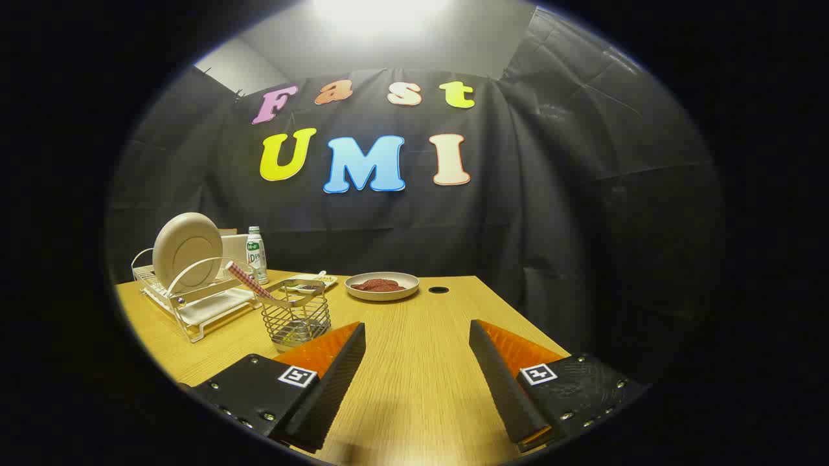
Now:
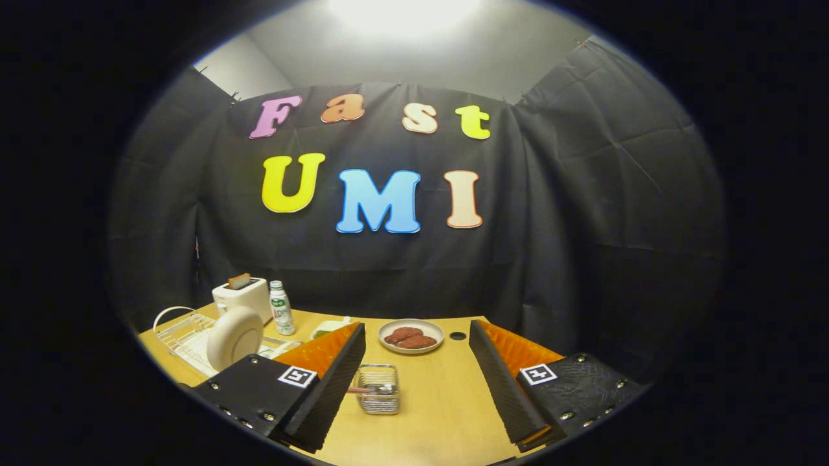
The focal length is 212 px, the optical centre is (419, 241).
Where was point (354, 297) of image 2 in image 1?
[342, 257]
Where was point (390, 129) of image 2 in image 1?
[376, 104]
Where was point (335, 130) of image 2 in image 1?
[327, 109]
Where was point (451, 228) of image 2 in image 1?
[437, 186]
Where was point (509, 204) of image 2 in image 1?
[499, 163]
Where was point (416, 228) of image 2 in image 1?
[401, 186]
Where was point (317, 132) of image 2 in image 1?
[310, 113]
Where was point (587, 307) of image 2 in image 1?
[595, 257]
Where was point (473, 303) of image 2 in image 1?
[467, 262]
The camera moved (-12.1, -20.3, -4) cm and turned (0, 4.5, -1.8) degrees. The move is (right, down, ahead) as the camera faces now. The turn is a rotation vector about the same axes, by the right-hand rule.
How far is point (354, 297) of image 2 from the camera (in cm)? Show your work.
Match in image 1: (342, 257)
Lens distortion: too large to triangulate
Estimated depth ≈ 83.2 cm
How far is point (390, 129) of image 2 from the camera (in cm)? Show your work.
Match in image 1: (376, 104)
Lens distortion: too large to triangulate
Estimated depth ≈ 87.4 cm
